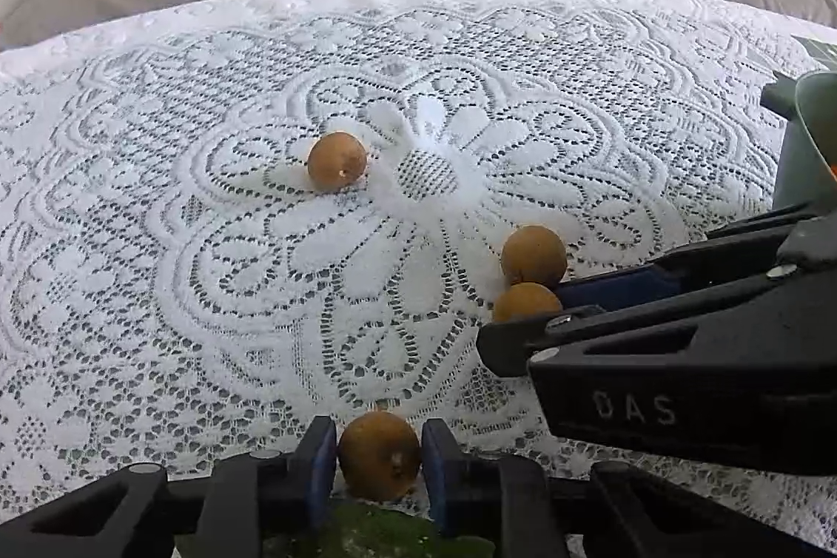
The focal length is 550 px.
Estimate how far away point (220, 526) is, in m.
0.077
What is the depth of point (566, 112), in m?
0.296
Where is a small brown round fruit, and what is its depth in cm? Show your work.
Position in the image: (337, 160)
Edges: (309, 174), (363, 147)
Apparent span = √((363 − 309)² + (174 − 147)²) = 60 px
Real span ≈ 2.7 cm
Distance from the camera = focal length × real span ÷ apparent span = 550 × 2.7 ÷ 60 = 24.8 cm
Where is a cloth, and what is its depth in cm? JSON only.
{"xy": [91, 263], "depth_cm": 23.2}
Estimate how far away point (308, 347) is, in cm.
20.4
